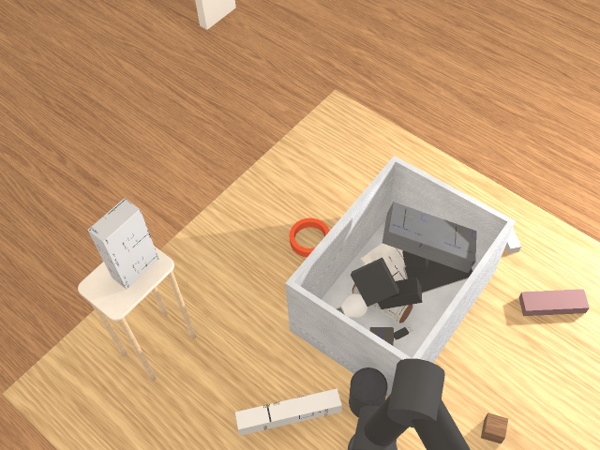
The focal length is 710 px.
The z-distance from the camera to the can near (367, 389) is 1.40 m.
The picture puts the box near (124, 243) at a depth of 1.21 m.
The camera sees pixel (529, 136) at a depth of 2.72 m.
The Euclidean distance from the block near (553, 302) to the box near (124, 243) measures 0.96 m.
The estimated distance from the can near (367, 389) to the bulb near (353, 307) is 0.20 m.
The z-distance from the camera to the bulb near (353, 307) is 1.54 m.
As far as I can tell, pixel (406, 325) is 1.59 m from the camera.
